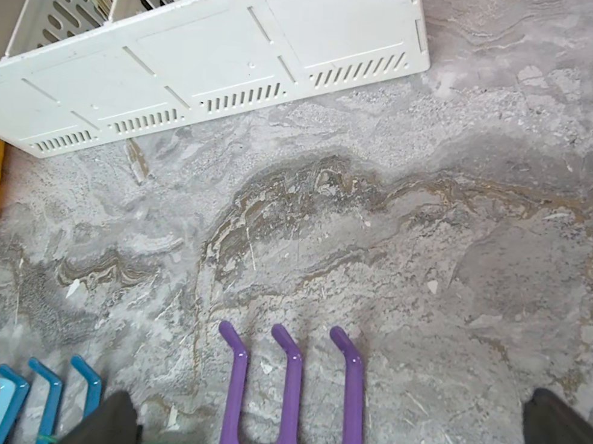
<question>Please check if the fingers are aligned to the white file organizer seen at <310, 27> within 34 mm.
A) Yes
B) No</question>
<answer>B</answer>
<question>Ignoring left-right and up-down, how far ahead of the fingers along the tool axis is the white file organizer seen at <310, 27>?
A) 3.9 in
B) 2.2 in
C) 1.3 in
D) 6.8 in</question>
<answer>D</answer>
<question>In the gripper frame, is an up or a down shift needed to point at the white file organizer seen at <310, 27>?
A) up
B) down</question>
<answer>A</answer>
